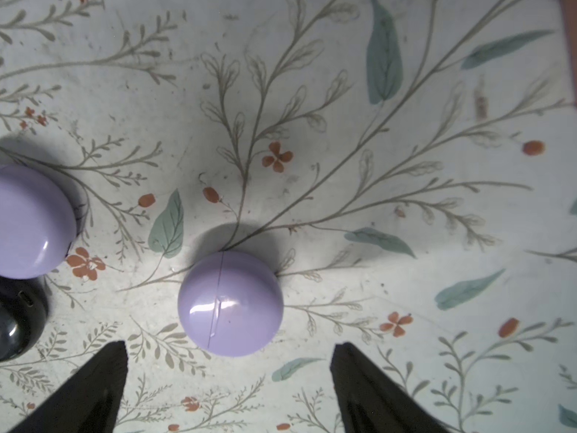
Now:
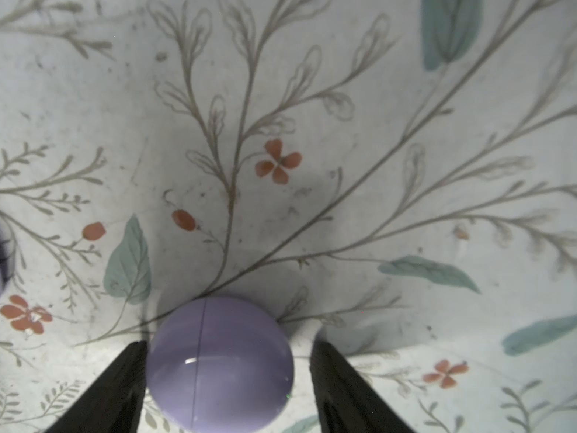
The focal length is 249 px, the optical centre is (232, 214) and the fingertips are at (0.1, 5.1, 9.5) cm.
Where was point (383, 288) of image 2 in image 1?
[348, 252]
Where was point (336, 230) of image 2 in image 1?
[315, 207]
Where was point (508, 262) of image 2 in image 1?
[433, 235]
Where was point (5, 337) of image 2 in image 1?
[66, 282]
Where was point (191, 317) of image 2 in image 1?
[213, 261]
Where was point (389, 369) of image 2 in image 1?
[354, 318]
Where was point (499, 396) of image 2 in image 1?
[437, 345]
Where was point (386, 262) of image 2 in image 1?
[350, 232]
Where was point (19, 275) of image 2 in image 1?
[86, 231]
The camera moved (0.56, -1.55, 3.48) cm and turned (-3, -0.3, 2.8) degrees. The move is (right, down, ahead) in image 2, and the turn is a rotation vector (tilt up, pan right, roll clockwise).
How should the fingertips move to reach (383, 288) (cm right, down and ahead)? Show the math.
In image 1: (348, 252)
Lens distortion: small
With the camera's turn undone = (348, 252) rotated by (3, 0.3, -2.8) degrees = (350, 233)
Parallax in y = 233 - 288 = -55 px
Pixels from centre = 233 - 214 = 19 px
Depth = (focal length · move down - pixels from centre · move ahead) / parallax = (249 · (-1.55) - 19 · 3.48) / (-55) = (-385.95 - 66.12) / (-55) = -452.07 / (-55) = 8.2 cm
Right of the camera = (x - centre x) · depth / focal length = (383 - 232) · 8.2 / 249 = 5.0 cm
Down from the camera = (y - centre y) · depth / focal length = (288 - 214) · 8.2 / 249 = 2.4 cm
Offset = (right, down, depth) - fingertips = (5.0, 2.4, 8.2) - (0.1, 5.1, 9.5) = (4.9, -2.7, -1.3) cm
Between the fingers? no
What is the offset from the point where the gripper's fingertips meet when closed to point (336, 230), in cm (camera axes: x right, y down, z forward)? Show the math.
In image 1: (315, 207)
Lens distortion: small
With the camera's turn undone = (315, 207) rotated by (3, 0.3, -2.8) degrees = (316, 190)
Parallax in y = 190 - 230 = -40 px
Pixels from centre = 190 - 214 = -24 px
Depth = (focal length · move down - pixels from centre · move ahead) / parallax = (249 · (-1.55) - (-24) · 3.48) / (-40) = (-385.95 - (-83.52)) / (-40) = -302.43 / (-40) = 7.6 cm
Right of the camera = (x - centre x) · depth / focal length = (336 - 232) · 7.6 / 249 = 3.2 cm
Down from the camera = (y - centre y) · depth / focal length = (230 - 214) · 7.6 / 249 = 0.5 cm
Offset = (right, down, depth) - fingertips = (3.2, 0.5, 7.6) - (0.1, 5.1, 9.5) = (3.1, -4.6, -1.9) cm
Between the fingers? no
